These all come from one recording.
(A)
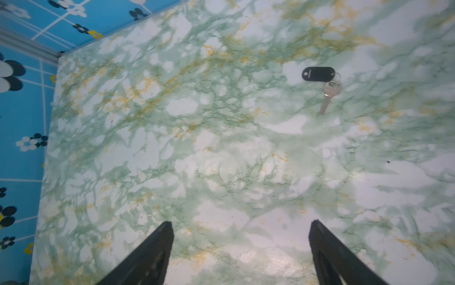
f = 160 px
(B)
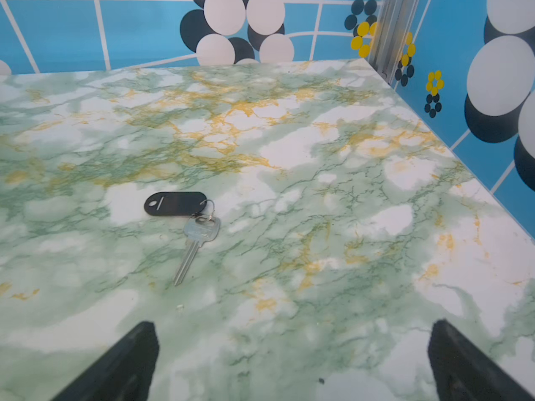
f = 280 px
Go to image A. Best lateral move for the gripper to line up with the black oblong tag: right.
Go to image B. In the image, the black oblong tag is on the left.
